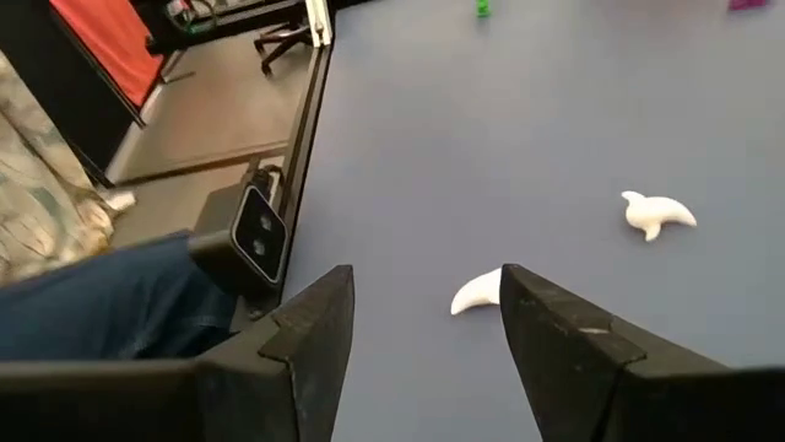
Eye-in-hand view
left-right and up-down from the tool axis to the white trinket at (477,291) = 3.0 centimetres to the right, then 4.3 centimetres down.
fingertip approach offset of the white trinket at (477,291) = 7.2 centimetres.
